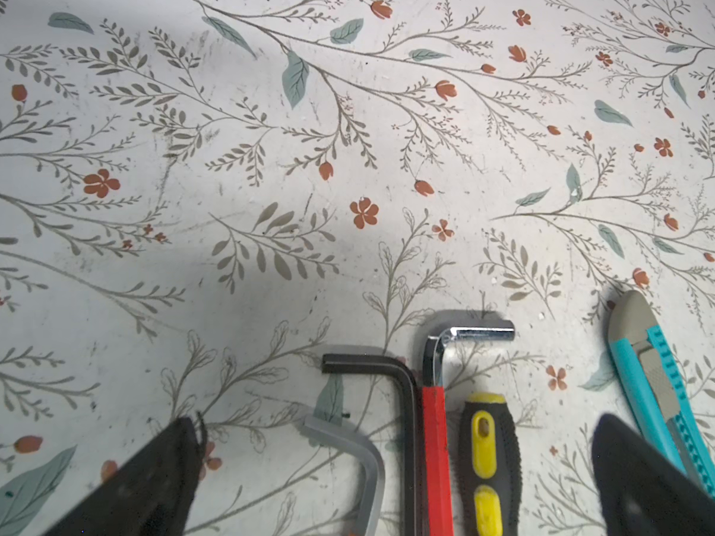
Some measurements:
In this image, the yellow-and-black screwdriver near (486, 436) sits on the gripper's right.
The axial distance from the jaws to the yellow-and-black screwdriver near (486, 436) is 0.049 m.
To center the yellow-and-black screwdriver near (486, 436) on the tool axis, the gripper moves 0.040 m to the right and 0.068 m down.
